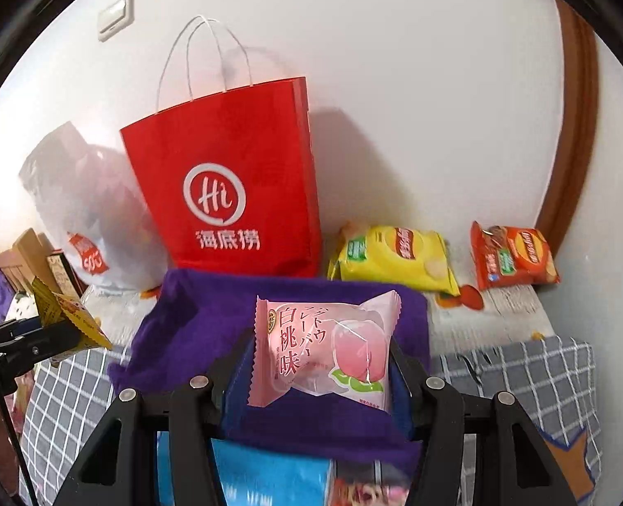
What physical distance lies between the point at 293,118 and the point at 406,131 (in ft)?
0.663

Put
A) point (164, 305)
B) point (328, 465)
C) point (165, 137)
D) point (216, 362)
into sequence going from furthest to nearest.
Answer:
point (164, 305)
point (165, 137)
point (328, 465)
point (216, 362)

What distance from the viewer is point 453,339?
0.268 meters

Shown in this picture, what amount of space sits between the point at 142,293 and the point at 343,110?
0.446m

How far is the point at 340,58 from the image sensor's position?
0.269 m

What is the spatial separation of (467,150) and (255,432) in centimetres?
47.7

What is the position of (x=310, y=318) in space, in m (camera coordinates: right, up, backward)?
(0.000, -0.027, -0.104)

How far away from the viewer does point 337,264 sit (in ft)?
1.120

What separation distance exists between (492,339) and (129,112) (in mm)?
669

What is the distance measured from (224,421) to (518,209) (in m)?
0.544

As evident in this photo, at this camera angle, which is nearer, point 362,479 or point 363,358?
point 363,358

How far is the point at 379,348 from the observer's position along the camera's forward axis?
90 mm

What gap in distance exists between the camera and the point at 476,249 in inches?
14.02

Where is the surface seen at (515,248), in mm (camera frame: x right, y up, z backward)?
(345, 14, -326)

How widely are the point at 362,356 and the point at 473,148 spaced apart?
0.394m

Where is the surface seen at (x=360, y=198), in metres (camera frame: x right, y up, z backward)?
(0.079, 0.089, -0.397)

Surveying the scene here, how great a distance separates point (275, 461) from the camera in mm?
142

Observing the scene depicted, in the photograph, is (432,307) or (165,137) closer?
(165,137)

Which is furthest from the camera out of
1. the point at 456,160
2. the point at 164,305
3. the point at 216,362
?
the point at 456,160

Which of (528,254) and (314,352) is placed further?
(528,254)

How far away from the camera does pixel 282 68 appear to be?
0.283 m

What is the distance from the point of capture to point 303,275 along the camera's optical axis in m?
0.342

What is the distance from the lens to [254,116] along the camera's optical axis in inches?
8.38
